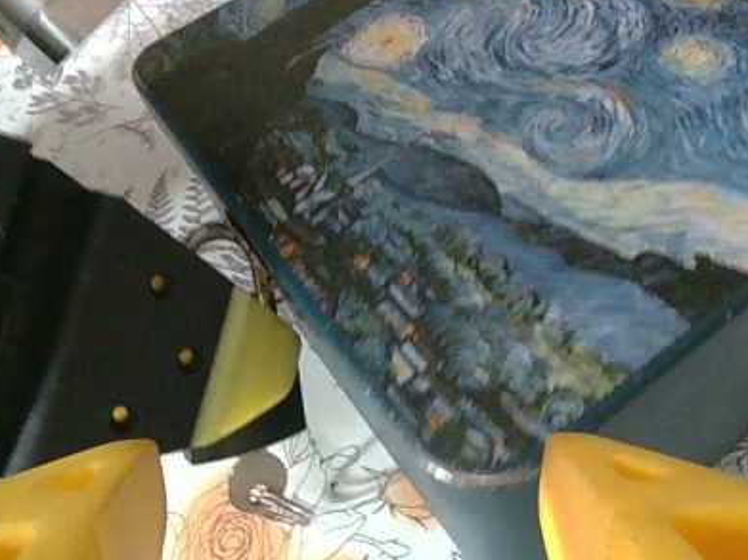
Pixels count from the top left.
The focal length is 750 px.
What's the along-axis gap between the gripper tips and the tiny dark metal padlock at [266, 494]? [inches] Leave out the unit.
3.7

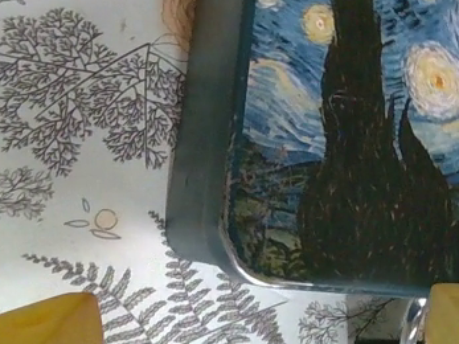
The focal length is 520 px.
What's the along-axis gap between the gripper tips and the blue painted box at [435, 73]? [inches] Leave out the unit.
2.9

